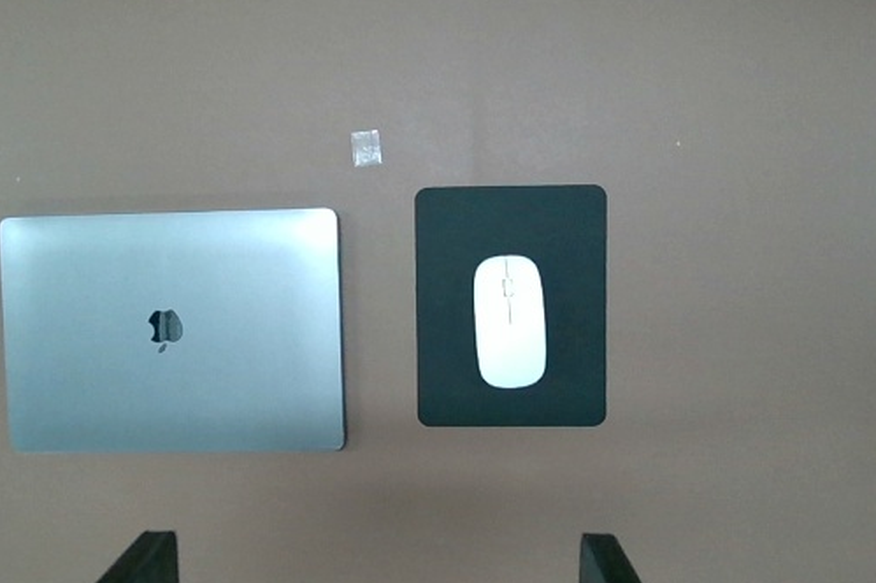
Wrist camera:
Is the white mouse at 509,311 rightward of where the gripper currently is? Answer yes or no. Yes
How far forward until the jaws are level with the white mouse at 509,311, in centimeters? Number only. 41.7
